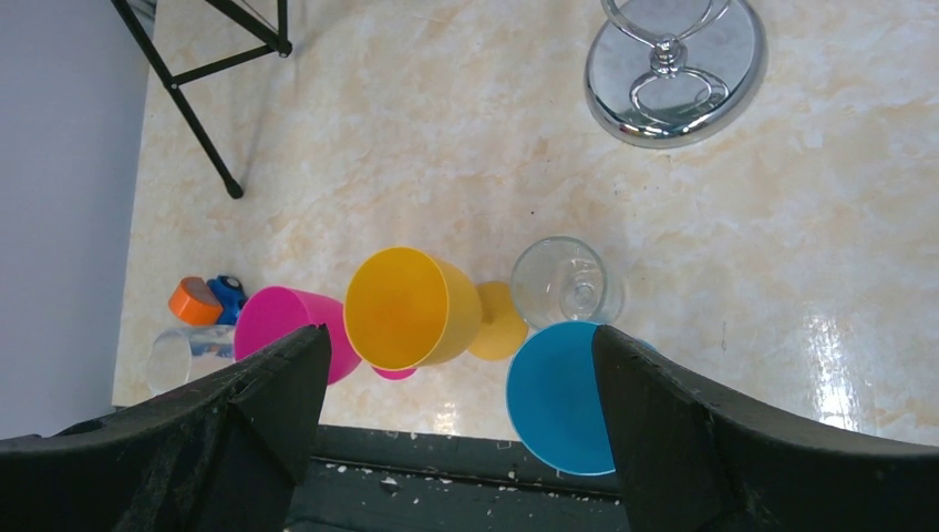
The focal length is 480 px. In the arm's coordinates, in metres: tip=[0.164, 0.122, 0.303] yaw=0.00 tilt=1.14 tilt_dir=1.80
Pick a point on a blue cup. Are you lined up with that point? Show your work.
Blue cup: pixel (559, 394)
Going straight down, the gripper lands at: (572, 354)
Error right in the image ≈ -0.009 m
Error up in the image ≈ -0.022 m
Image right, in the arm's axes = (cos(yaw), sin(yaw)) = (cos(0.00), sin(0.00)) = (1.000, 0.000)
Image up, in the arm's axes = (-sin(yaw), cos(yaw)) = (0.000, 1.000)
Move = error right * image right + error up * image up = -0.009 * (1.000, 0.000) + (-0.022) * (0.000, 1.000) = (-0.009, -0.022) m
New position = tip + move = (0.164, 0.122) + (-0.009, -0.022) = (0.155, 0.100) m
Distance to move = sqrt((-0.009)^2 + (-0.022)^2) = 0.024 m
Lined up (within 0.02 m)? 0.024 >= 0.02, so no
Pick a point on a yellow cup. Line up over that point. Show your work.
Yellow cup: pixel (404, 305)
Going straight down, the gripper lands at: (572, 354)
Error right in the image ≈ -0.126 m
Error up in the image ≈ 0.038 m
Image right, in the arm's axes = (cos(yaw), sin(yaw)) = (cos(0.00), sin(0.00)) = (1.000, 0.000)
Image up, in the arm's axes = (-sin(yaw), cos(yaw)) = (0.000, 1.000)
Move = error right * image right + error up * image up = -0.126 * (1.000, 0.000) + 0.038 * (0.000, 1.000) = (-0.126, 0.038) m
New position = tip + move = (0.164, 0.122) + (-0.126, 0.038) = (0.038, 0.160) m
Distance to move = sqrt((-0.126)^2 + 0.038^2) = 0.132 m
Lined up before the move (within 0.02 m)? 0.132 >= 0.02, so no
